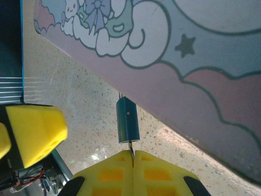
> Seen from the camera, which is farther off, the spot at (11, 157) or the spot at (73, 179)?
The spot at (11, 157), I'd say.
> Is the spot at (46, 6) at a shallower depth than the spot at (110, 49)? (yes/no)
no
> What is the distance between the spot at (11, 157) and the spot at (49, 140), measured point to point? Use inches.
Looks like 1.8 in.
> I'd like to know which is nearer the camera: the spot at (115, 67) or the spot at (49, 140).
Going with the spot at (115, 67).
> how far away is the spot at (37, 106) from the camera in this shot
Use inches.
5.6 in from the camera.
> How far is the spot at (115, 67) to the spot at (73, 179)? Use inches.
I'd say 2.0 in.
